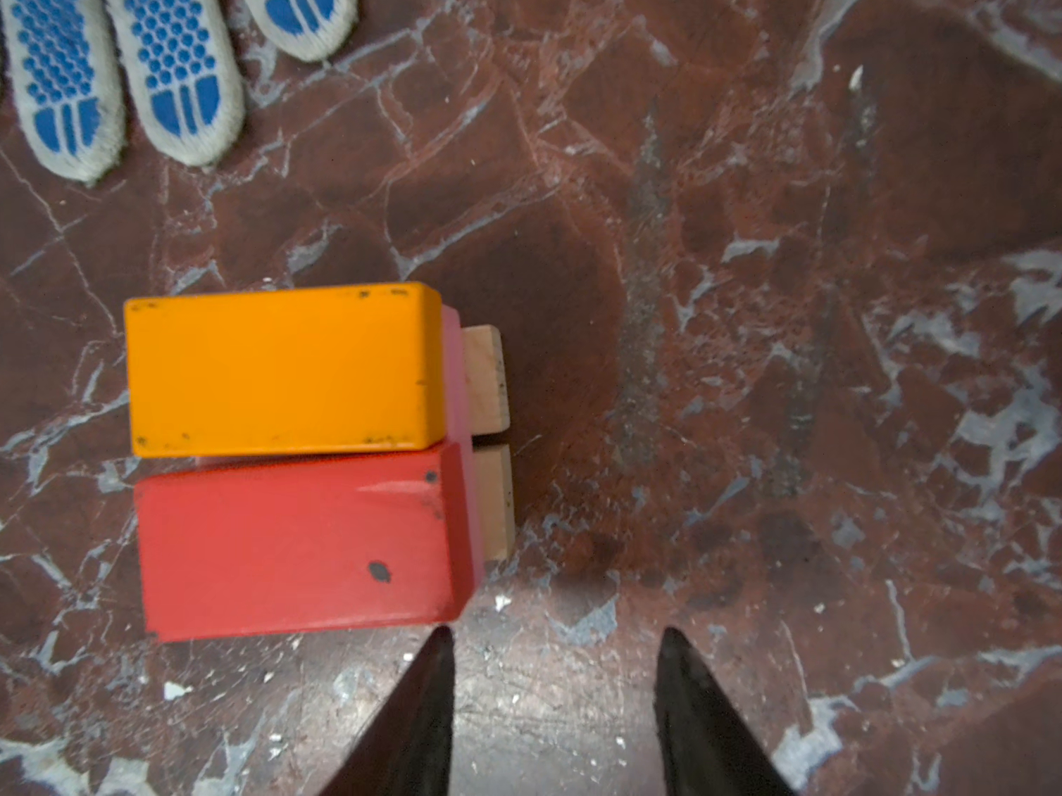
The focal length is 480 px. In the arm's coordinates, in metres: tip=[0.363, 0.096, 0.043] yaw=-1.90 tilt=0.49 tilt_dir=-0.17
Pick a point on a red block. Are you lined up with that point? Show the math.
Red block: pixel (294, 543)
Going straight down, the gripper lands at: (556, 577)
Offset right in the image ≈ -0.045 m
Offset up in the image ≈ 0.021 m
Image right, in the arm's axes = (cos(yaw), sin(yaw)) = (cos(-1.90), sin(-1.90)) = (-0.323, -0.946)
Image up, in the arm's axes = (-sin(yaw), cos(yaw)) = (0.946, -0.323)
Move = offset right × image right + offset up × image up = -0.045 × (-0.323, -0.946) + 0.021 × (0.946, -0.323) = (0.034, 0.036) m
Goal = tip + move = (0.363, 0.096) + (0.034, 0.036) = (0.397, 0.132) m
Length of the move = √(0.034² + 0.036²) = 0.050 m
Lined up (within 0.02 m)? 0.050 ≥ 0.02, so no
